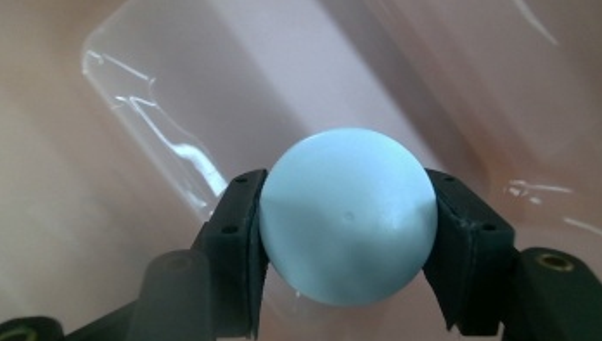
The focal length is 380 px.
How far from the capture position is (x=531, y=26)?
18.7cm

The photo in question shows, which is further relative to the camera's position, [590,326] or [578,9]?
[578,9]

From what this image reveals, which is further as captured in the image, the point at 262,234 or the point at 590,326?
the point at 262,234

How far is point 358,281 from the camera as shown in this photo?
0.083 metres

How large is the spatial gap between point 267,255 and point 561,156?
0.182 meters

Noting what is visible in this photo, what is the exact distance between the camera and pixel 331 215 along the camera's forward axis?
83 mm

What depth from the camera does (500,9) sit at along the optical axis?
7.36 inches

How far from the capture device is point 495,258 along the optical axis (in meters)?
0.071

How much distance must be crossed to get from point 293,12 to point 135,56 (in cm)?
8.9

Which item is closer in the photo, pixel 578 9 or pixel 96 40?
pixel 578 9

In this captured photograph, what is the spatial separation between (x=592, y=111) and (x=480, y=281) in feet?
0.569

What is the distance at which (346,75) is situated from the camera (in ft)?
0.644

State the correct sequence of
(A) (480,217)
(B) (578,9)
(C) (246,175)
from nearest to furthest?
1. (A) (480,217)
2. (C) (246,175)
3. (B) (578,9)

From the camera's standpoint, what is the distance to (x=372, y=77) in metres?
0.195

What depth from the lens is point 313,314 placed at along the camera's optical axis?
0.715ft

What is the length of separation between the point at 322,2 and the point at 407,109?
0.231 feet

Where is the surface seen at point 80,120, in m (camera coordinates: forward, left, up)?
(0.213, 0.124, 0.028)

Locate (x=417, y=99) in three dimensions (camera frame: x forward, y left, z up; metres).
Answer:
(0.194, -0.061, 0.037)

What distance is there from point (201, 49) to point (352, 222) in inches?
6.14

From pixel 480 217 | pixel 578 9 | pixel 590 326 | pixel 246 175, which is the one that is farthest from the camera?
pixel 578 9

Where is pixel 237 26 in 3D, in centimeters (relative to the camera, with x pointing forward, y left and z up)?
(19.9, 3.3, 7.6)

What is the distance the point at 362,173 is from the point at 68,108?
19.6 cm

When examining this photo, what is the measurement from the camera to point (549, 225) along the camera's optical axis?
202mm
